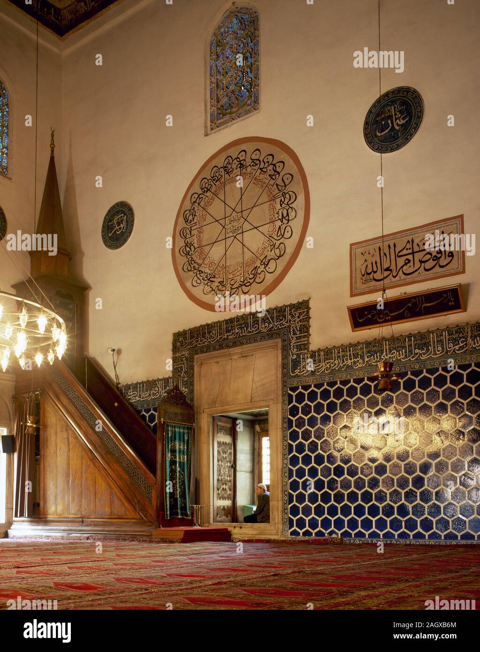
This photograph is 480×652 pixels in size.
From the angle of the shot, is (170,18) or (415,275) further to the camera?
(170,18)

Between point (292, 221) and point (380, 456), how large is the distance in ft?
8.59

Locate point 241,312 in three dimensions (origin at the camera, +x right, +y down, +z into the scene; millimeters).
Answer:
(20, -149, 7250)

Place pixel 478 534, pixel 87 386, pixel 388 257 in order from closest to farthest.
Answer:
pixel 478 534, pixel 388 257, pixel 87 386

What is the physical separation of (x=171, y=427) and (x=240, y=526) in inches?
48.9

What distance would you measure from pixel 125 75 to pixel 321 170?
3952 millimetres

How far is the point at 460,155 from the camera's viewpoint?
229 inches

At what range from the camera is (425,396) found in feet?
18.4

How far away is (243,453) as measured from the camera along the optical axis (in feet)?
26.0

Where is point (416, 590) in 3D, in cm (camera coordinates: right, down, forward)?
(62, 93, 235)

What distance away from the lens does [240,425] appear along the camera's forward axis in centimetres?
783

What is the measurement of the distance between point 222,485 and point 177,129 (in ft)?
14.4

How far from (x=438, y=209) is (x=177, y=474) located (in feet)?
12.0

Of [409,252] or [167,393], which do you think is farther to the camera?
[167,393]

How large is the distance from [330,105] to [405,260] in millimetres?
1985

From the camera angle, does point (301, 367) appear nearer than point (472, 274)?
No

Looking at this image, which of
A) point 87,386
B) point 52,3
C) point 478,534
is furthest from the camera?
point 52,3

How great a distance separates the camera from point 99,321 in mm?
8867

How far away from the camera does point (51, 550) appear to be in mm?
4930

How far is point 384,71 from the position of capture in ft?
21.4

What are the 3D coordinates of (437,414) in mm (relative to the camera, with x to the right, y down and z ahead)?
(1621, 729, 5508)

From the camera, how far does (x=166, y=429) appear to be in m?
6.99

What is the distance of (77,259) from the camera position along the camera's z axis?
9.36 metres
